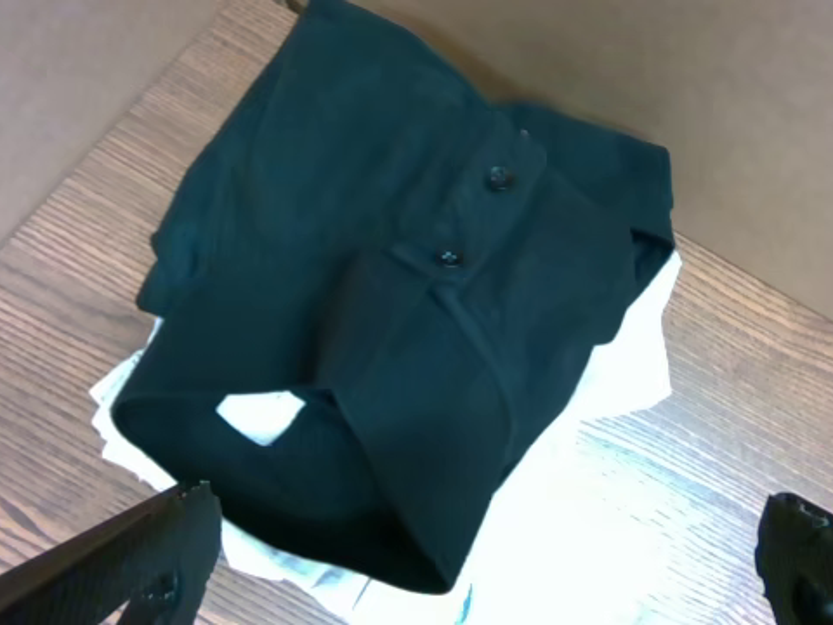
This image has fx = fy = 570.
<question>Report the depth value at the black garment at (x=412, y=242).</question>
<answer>around 22.1 cm</answer>
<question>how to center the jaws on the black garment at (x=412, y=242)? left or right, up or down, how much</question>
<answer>left by 3.1 cm and up by 0.0 cm</answer>
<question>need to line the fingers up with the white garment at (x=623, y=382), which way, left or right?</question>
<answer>right</answer>
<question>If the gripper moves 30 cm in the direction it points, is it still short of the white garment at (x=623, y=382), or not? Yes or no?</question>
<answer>no</answer>
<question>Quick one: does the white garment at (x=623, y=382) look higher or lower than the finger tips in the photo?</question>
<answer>higher</answer>
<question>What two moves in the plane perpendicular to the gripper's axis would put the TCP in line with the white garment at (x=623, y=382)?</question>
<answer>right by 7.7 cm and down by 10.9 cm</answer>
